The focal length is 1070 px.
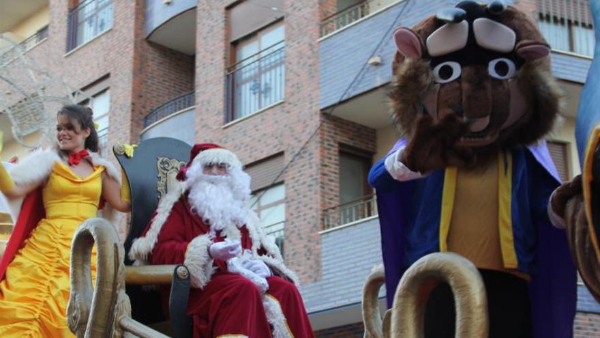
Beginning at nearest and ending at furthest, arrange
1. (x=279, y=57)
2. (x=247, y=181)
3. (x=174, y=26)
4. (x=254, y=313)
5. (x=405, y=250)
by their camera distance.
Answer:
(x=405, y=250), (x=254, y=313), (x=247, y=181), (x=279, y=57), (x=174, y=26)

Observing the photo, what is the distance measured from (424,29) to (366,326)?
62.4 inches

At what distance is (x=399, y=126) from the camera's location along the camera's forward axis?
388 cm

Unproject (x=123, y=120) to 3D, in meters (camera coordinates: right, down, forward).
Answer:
(-3.19, -0.88, 19.30)

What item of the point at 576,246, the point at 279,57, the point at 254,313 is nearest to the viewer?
the point at 576,246

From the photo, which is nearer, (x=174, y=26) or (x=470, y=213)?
(x=470, y=213)

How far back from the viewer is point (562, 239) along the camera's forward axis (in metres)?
3.75

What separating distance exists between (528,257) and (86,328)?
6.19 ft

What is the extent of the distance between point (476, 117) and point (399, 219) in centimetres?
51

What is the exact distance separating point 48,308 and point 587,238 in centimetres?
285

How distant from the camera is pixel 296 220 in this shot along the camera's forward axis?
14844 mm

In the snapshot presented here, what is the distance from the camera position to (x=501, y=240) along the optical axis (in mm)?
3643

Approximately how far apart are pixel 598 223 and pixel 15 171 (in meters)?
3.24

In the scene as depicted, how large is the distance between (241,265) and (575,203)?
6.65 ft

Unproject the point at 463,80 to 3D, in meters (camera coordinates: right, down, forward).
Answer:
(0.57, -0.31, 3.72)

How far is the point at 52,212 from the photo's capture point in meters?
5.45

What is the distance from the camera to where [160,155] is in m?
5.81

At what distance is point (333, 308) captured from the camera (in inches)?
550

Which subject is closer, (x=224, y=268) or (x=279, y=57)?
(x=224, y=268)

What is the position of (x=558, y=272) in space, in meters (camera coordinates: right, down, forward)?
(0.90, 0.36, 3.71)

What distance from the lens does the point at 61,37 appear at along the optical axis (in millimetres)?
21781

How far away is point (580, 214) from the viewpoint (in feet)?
10.8

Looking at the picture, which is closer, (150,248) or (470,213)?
(470,213)
